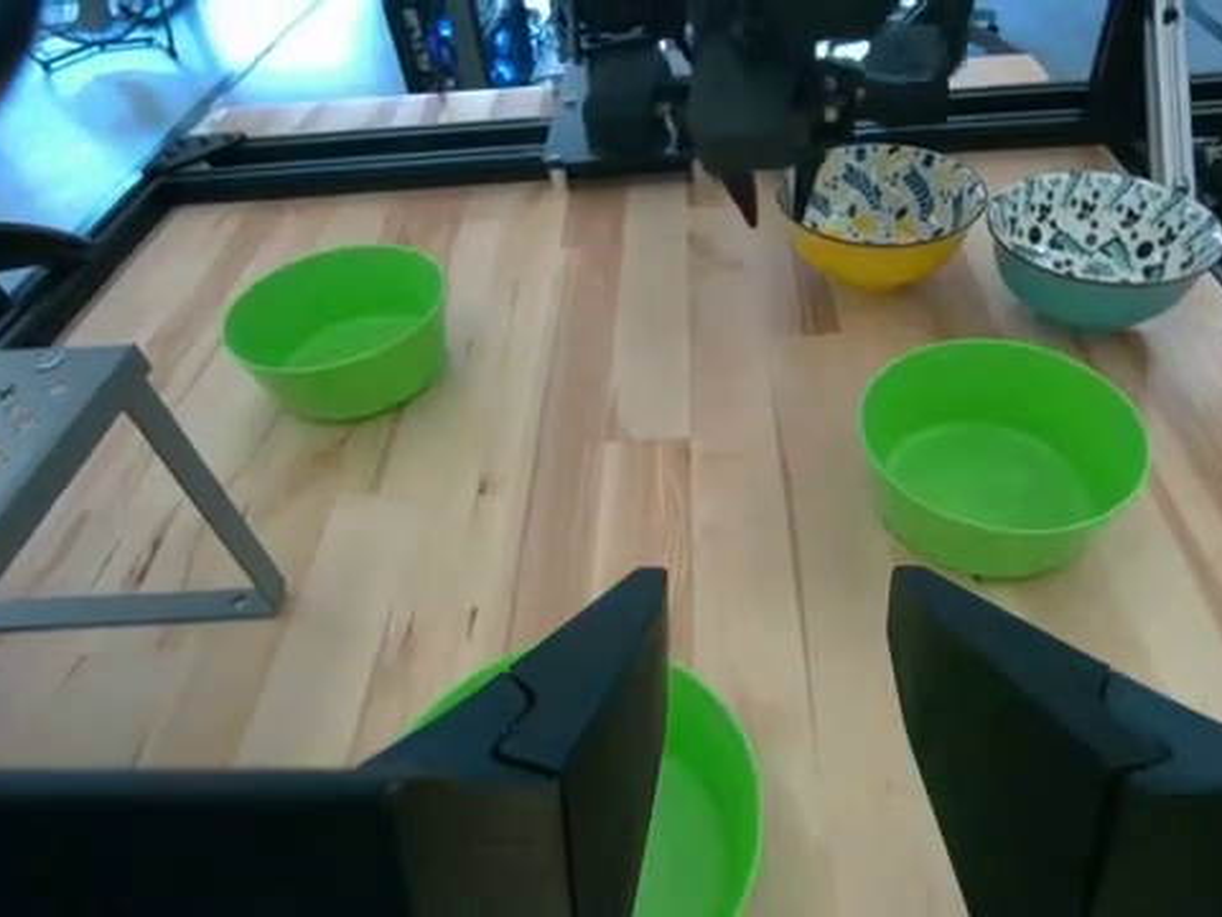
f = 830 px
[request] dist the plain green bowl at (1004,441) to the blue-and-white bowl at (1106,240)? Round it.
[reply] About 7 inches
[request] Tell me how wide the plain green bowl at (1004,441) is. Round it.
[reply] About 5 inches
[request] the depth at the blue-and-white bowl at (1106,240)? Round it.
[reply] About 19 inches
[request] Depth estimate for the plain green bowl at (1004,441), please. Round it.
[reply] About 16 inches
